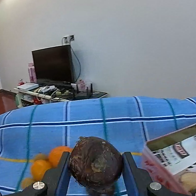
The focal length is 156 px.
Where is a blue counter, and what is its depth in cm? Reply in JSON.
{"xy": [94, 116], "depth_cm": 32.0}
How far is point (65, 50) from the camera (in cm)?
159.0
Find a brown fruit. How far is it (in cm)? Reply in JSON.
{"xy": [96, 164], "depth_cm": 9.9}
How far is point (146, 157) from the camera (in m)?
0.210
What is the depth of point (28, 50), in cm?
228.5
